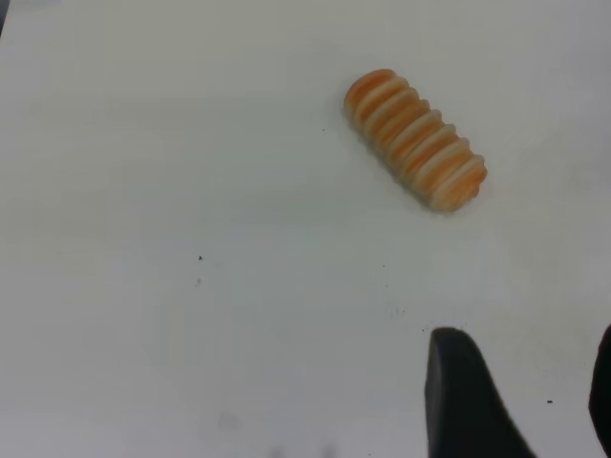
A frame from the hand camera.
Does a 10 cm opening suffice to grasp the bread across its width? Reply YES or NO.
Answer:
YES.
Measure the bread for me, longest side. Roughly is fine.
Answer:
14 cm.
